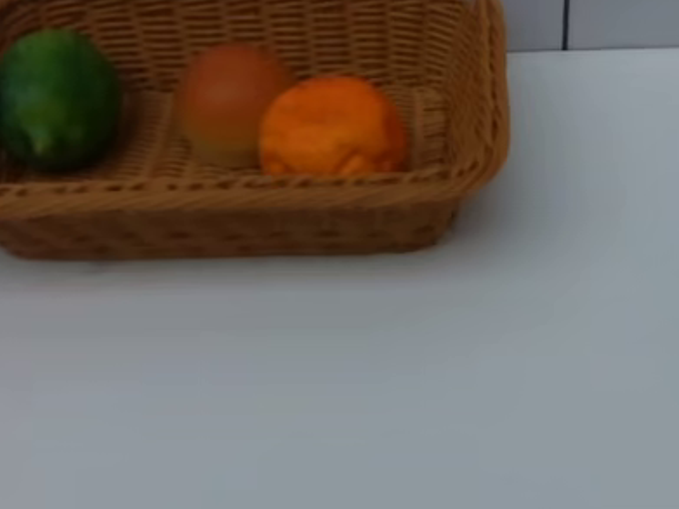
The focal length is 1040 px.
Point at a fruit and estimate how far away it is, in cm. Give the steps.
Pixel: (51, 92)
Endpoints: (52, 30), (52, 169)
Span in pixels = 169 − 30 = 139 px
Physical span ≈ 7.4 cm
Distance from the camera = focal length × physical span ÷ span in pixels = 1040 × 7.4 ÷ 139 = 55.4 cm
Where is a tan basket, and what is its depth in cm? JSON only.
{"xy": [417, 33], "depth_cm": 61.9}
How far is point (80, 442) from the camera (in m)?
0.47
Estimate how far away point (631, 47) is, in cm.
66.8
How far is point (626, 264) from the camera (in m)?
0.54
